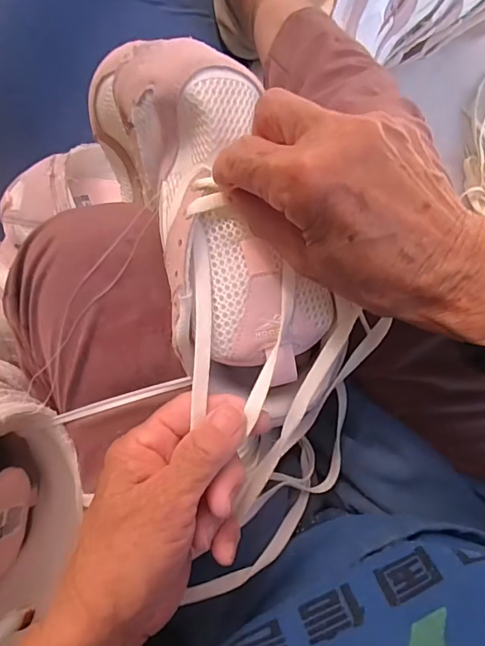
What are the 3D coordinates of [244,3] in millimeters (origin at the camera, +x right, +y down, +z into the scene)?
(3, -350, 502)

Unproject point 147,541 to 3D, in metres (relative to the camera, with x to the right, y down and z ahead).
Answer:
(-0.038, 0.088, 0.185)

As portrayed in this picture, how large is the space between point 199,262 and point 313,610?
18.6 cm

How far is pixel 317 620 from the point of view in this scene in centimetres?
22.5

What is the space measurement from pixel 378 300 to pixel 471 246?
41 mm

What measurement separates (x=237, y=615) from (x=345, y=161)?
246 millimetres

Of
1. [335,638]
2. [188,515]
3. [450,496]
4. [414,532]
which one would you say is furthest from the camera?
[450,496]

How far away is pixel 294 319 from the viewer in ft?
0.808

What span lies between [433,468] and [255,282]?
0.164 m

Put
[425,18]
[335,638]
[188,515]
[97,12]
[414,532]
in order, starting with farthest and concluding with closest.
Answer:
1. [97,12]
2. [425,18]
3. [414,532]
4. [335,638]
5. [188,515]

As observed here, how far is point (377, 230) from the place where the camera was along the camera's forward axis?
0.174m

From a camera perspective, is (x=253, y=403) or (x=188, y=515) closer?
(x=188, y=515)

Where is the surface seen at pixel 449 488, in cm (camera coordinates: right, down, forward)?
(12.8, 10.3, 28.5)

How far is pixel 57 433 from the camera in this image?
0.291 metres

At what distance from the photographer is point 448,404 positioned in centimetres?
27.9

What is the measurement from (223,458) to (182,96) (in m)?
0.183

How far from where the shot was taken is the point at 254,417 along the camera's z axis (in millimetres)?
226

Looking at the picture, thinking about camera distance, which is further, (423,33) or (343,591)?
(423,33)

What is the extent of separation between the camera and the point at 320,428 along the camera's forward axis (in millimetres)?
323

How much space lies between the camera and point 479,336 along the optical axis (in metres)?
0.179

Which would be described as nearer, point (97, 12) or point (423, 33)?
point (423, 33)

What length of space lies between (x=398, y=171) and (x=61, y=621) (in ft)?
0.719

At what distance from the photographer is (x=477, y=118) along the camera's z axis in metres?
0.617
